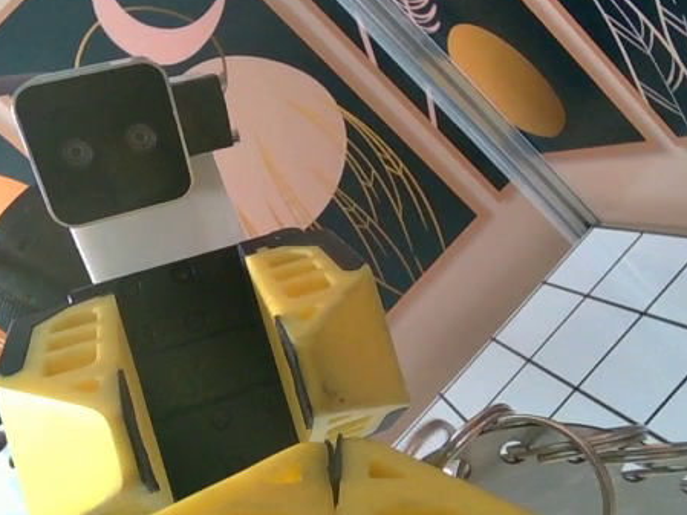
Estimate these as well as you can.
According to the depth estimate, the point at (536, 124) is 751 millimetres from the camera.
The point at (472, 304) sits 859 millimetres from the camera.
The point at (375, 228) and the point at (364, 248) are 31 millimetres apart.
